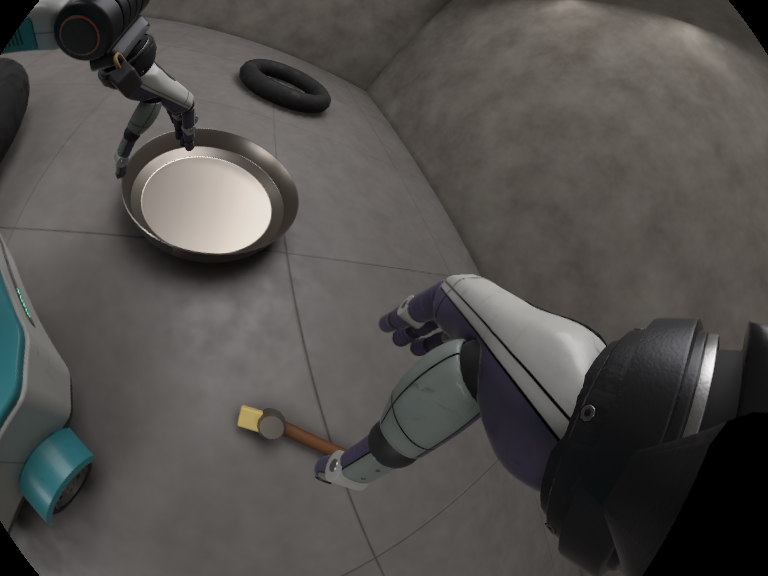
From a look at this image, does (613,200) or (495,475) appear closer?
(495,475)

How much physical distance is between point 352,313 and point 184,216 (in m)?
0.460

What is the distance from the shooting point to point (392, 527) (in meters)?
0.399

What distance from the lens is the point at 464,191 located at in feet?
4.570

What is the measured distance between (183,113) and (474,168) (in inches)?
56.05

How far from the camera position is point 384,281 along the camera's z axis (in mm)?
796

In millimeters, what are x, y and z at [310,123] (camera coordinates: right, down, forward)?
(-340, -761, 1062)

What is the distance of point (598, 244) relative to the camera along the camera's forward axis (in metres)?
0.877

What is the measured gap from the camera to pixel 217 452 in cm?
31.2

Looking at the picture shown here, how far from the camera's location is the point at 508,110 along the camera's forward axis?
1165mm

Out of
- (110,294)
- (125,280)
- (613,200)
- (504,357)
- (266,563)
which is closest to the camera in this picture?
(504,357)

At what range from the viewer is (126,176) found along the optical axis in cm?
34.3

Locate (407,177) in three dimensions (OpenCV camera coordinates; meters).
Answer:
(0.129, -0.607, 1.400)

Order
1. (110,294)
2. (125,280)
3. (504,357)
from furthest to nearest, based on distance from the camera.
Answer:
(125,280) → (110,294) → (504,357)

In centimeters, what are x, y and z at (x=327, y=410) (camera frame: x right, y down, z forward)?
(-10.9, 23.6, 47.9)

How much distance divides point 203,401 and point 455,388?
0.439 meters

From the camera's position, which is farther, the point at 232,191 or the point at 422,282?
the point at 422,282

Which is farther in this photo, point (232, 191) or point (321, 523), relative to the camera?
point (232, 191)

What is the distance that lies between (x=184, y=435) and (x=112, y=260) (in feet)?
1.126

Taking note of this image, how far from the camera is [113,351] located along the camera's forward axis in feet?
0.882

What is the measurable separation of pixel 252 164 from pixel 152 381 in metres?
0.619

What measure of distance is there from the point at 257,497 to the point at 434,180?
65.78 inches

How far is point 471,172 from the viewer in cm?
135.8
